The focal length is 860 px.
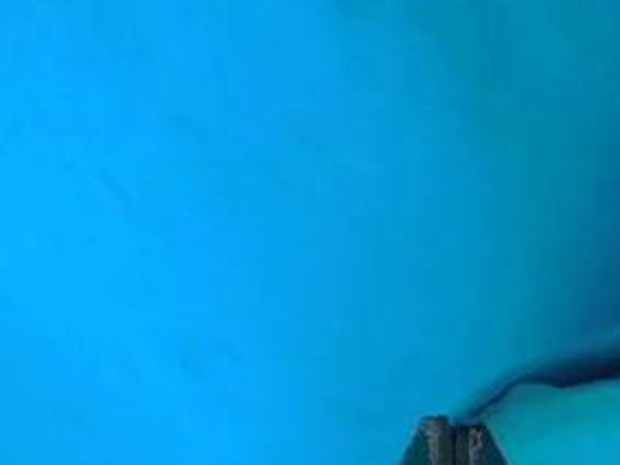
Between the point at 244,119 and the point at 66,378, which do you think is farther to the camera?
the point at 66,378

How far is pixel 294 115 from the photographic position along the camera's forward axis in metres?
0.30

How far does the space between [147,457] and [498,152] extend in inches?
9.18

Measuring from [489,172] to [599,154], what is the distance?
0.04m

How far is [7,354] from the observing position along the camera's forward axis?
1.433ft

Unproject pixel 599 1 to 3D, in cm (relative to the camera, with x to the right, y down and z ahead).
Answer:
(7.9, -6.4, 23.4)

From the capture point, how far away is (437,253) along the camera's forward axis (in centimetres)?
28.0

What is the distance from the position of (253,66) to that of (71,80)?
0.285 feet

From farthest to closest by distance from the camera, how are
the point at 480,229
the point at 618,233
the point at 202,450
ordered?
the point at 202,450 → the point at 480,229 → the point at 618,233

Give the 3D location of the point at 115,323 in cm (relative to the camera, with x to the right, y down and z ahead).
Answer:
(-8.2, 4.0, 38.4)

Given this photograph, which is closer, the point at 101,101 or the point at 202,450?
the point at 101,101

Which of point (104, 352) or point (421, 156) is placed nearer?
point (421, 156)

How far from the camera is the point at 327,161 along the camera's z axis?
295 mm

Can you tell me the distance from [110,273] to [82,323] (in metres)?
0.04

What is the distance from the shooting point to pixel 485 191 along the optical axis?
26.4cm

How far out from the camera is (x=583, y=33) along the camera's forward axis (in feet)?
0.78

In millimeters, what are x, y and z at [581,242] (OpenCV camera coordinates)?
(81, 2, 250)

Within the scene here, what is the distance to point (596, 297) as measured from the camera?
25.0cm

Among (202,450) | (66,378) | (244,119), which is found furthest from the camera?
(66,378)

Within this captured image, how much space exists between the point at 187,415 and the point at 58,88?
14.1 centimetres

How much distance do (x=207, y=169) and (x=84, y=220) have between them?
74mm

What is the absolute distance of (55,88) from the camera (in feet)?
1.18

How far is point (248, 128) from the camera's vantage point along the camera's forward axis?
1.017ft
